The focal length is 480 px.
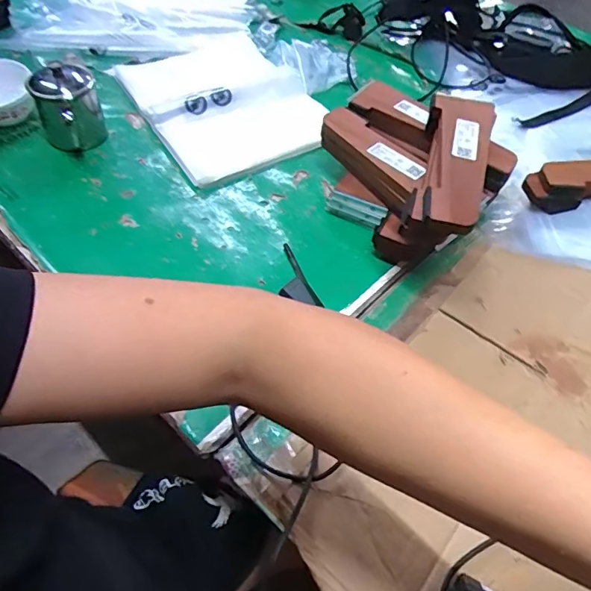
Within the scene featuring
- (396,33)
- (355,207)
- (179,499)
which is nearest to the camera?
(179,499)

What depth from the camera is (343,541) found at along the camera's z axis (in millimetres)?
414

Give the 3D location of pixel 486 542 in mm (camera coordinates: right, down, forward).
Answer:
(166, 215, 417)

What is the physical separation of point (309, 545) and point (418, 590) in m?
0.097

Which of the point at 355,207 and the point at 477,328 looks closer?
the point at 477,328

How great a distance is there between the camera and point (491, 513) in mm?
223

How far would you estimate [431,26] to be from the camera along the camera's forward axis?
1.040 meters

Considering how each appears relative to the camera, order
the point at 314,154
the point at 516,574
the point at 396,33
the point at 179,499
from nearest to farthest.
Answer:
the point at 516,574, the point at 179,499, the point at 314,154, the point at 396,33

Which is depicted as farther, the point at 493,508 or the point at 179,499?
the point at 179,499

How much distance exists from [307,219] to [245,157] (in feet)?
1.005

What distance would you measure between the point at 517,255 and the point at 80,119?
2.091 ft

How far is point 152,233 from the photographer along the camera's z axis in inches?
25.16

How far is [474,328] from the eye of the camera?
56.3 centimetres

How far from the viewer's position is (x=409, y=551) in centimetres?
41.7

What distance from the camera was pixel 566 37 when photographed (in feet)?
3.374

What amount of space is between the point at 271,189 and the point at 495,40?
0.668 m

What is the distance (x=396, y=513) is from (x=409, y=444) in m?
0.237

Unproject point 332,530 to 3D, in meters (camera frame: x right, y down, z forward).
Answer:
(0.032, 0.205, 0.416)

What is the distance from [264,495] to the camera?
1.460 ft

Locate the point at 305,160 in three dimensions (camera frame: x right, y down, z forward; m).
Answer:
(0.016, -0.211, 0.749)

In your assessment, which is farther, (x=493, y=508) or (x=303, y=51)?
(x=303, y=51)

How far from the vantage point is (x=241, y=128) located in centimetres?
82.9

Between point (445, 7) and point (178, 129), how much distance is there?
66.8 centimetres
